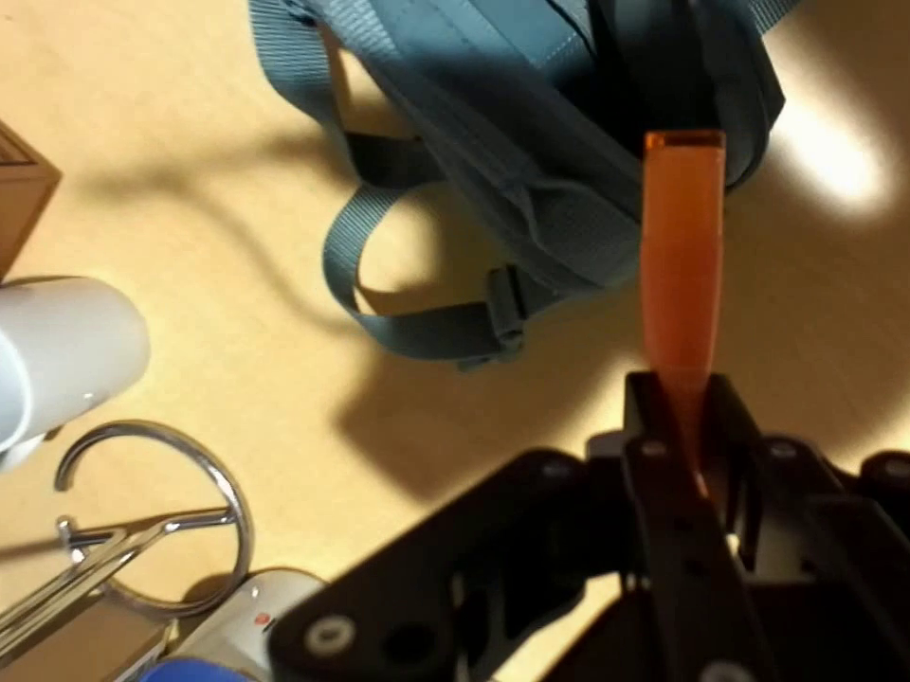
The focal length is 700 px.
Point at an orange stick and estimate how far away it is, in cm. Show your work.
Pixel: (684, 154)
Edge pixels: (643, 301), (719, 303)
Span in pixels = sqrt((719 - 643)**2 + (303 - 301)**2) = 76 px
Actual span ~ 1.6 cm
Distance = focal length * actual span / span in pixels = 700 * 1.6 / 76 = 14.7 cm
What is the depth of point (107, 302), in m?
0.390
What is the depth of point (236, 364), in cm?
40.2
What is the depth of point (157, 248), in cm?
39.1
